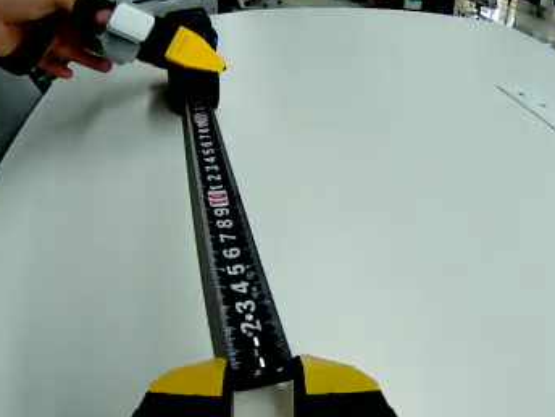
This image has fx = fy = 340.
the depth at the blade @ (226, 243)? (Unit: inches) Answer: 6.5 in
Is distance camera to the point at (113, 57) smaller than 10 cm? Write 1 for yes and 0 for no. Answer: 0
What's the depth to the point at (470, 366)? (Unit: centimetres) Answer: 12.5 cm
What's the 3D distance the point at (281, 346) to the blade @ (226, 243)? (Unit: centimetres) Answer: 6.3 cm
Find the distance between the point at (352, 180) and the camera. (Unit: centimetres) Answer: 21.8 cm
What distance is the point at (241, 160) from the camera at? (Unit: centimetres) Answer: 23.3 cm
